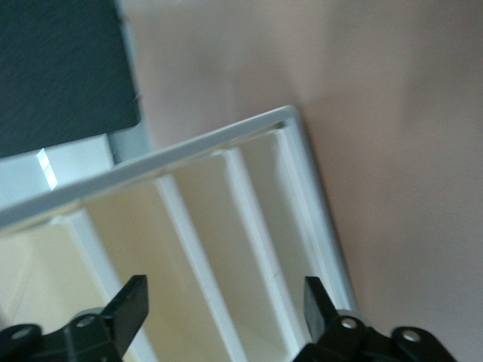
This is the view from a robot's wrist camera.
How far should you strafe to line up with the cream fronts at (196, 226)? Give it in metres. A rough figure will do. It's 0.03 metres to the left.
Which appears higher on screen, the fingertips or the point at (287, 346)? The fingertips are higher in the 2D image.
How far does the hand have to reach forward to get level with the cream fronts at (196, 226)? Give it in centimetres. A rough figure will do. 9 centimetres in the pointing direction.
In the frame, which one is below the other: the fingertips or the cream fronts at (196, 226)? In the frame, the fingertips are below the cream fronts at (196, 226).
